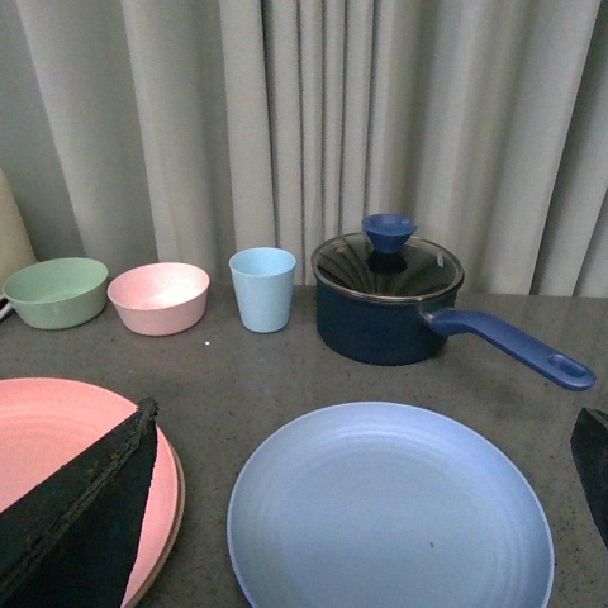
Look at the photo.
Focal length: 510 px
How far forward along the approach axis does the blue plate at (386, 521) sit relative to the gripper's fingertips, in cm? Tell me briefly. The blue plate at (386, 521) is 17.0 centimeters ahead.
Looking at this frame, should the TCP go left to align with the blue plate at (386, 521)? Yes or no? No
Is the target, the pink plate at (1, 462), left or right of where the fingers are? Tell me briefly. Left, judging by the image.
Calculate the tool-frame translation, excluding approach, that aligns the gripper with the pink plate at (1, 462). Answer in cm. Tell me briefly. It's 27.0 centimeters left and 24.7 centimeters down.
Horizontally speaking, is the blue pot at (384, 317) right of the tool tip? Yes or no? Yes
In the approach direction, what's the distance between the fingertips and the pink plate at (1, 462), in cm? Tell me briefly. The pink plate at (1, 462): 21.8 centimeters.
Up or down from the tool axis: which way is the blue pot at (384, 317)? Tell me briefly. Shift down.
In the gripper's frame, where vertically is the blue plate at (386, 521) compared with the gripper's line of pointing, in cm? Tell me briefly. That's 25.4 centimeters down, gripper frame.
